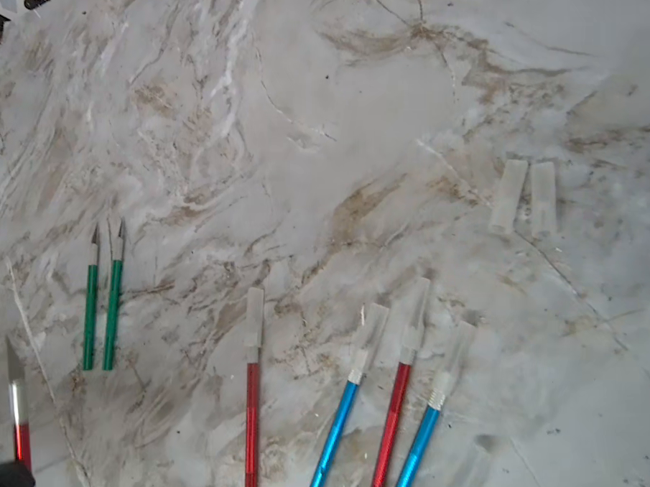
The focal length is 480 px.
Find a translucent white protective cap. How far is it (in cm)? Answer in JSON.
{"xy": [444, 381], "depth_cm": 26.9}
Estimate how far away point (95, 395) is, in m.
0.431
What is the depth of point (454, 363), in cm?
26.9
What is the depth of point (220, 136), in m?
0.423
